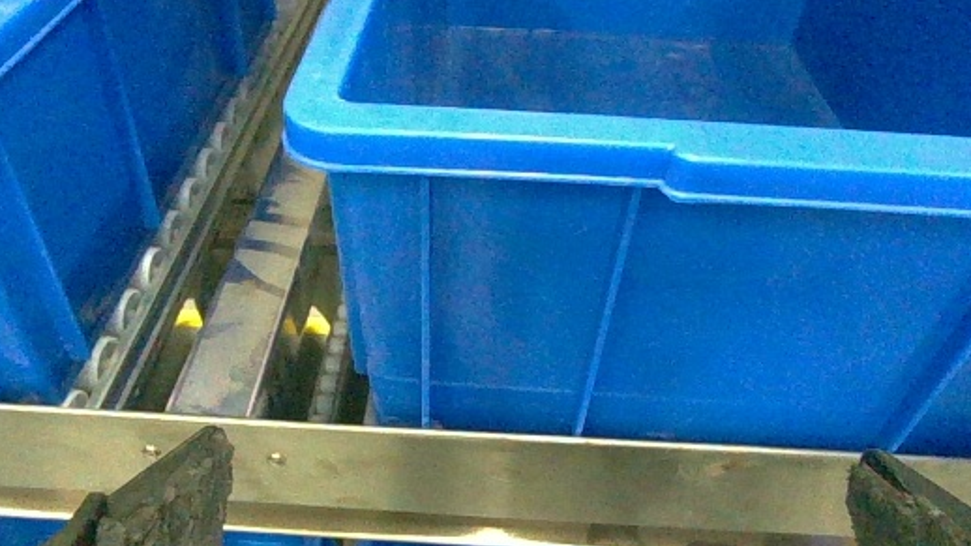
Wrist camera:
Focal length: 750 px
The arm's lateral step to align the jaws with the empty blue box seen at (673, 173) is 5.0 centimeters right.
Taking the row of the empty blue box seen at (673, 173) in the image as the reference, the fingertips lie below it.
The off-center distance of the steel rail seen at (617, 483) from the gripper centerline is 5.1 centimeters right.
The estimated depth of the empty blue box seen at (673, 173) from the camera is 21.1 centimeters.
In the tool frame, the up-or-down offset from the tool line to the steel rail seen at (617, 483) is 14.1 centimeters down.
